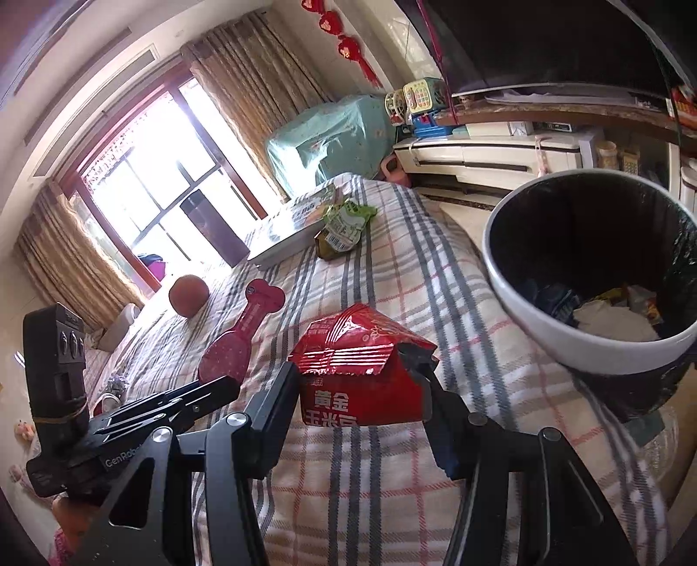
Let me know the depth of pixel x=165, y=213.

Around 2582 mm

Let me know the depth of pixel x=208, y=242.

Around 518 mm

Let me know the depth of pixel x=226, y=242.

Around 530 mm

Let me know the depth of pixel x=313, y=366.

Around 108 mm

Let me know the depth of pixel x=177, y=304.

Around 459 mm

